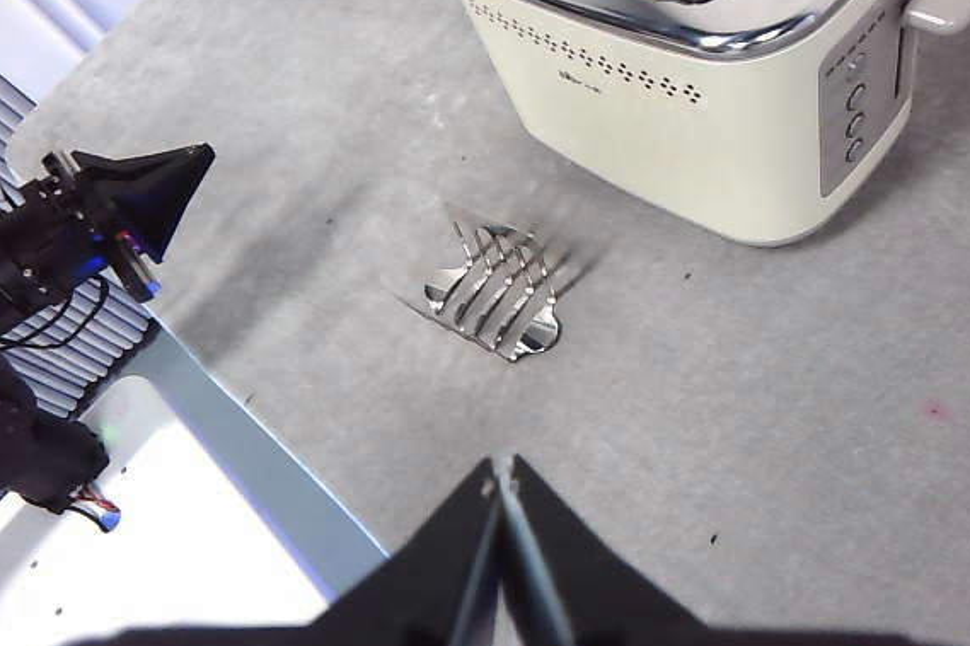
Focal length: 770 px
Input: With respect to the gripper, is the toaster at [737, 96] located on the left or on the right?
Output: Right.
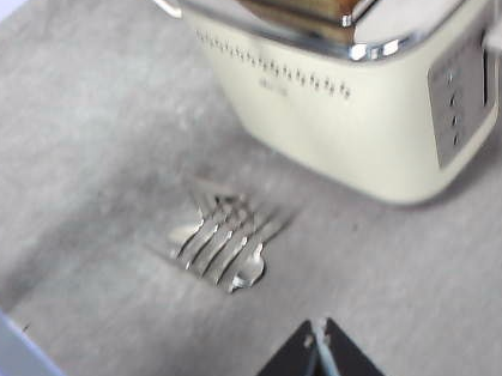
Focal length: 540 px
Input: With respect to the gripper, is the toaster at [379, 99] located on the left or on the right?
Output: Right.
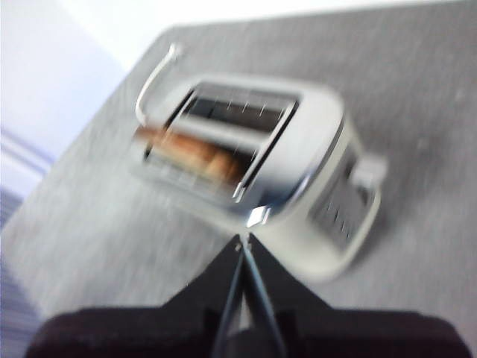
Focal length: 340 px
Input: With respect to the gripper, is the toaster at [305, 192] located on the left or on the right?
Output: Right.
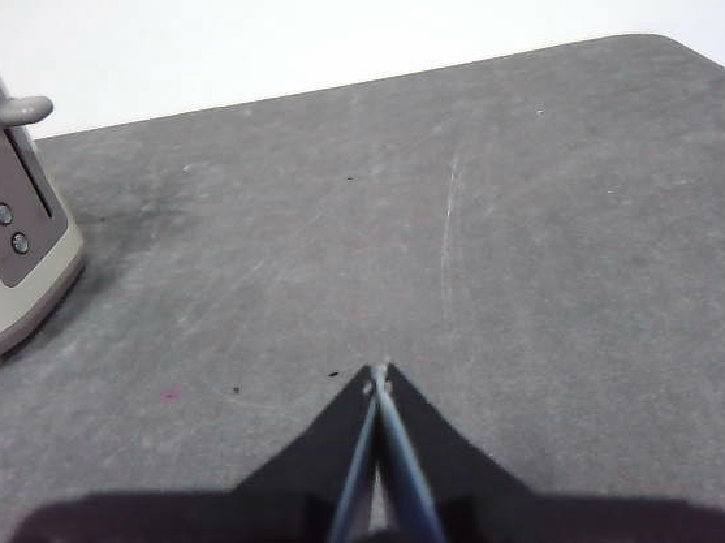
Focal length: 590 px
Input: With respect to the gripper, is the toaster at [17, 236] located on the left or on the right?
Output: Left.
